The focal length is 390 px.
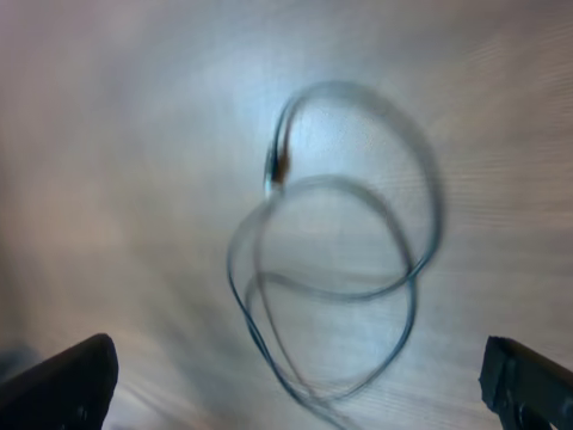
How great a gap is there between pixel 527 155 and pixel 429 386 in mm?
168

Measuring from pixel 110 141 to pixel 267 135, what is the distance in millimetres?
245

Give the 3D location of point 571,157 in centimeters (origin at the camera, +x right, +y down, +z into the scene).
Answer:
(13.8, -2.8, 17.9)

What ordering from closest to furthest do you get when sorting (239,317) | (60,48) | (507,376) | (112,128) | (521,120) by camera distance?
(507,376), (521,120), (239,317), (112,128), (60,48)

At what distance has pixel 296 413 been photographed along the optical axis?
36.6 cm

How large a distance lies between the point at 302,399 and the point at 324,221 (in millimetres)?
179

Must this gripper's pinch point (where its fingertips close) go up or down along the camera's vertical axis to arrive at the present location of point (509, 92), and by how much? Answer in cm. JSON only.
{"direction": "up", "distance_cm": 9.6}

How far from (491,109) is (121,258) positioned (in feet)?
1.530

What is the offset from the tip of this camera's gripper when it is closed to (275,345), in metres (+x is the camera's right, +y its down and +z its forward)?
(-0.015, 0.086, 0.264)

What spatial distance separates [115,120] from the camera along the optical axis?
0.434 metres

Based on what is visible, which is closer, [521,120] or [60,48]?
[521,120]

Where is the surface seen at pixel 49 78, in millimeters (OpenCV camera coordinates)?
(-306, -177, 512)

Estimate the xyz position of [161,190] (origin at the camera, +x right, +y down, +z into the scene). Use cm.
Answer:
(-13.0, -2.6, 41.2)

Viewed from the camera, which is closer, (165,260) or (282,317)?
(282,317)

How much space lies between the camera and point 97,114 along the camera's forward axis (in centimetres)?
45.8

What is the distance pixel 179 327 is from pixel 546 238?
394 mm

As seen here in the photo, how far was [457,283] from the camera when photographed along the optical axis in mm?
232

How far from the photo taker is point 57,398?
2.94 inches

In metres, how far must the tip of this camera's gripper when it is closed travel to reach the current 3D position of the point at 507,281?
0.169

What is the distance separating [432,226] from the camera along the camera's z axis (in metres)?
0.233

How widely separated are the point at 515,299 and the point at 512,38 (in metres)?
0.138

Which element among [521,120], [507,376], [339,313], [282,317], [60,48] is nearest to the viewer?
[507,376]

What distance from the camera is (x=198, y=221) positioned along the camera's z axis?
1.260 ft

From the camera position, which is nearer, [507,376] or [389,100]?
[507,376]

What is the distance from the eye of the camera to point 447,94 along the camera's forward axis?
208mm

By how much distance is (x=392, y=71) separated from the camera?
22.5cm

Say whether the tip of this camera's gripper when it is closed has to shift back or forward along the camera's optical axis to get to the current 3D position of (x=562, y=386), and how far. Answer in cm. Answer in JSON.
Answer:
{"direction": "back", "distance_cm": 2.7}
